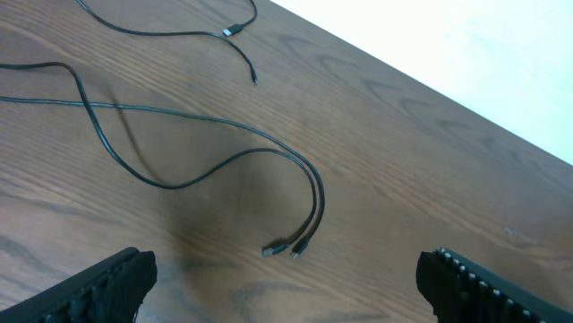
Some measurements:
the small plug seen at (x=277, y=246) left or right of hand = left
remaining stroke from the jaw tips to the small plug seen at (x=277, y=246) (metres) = 0.222
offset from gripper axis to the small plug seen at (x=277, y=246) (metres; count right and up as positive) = (-0.014, -0.194)
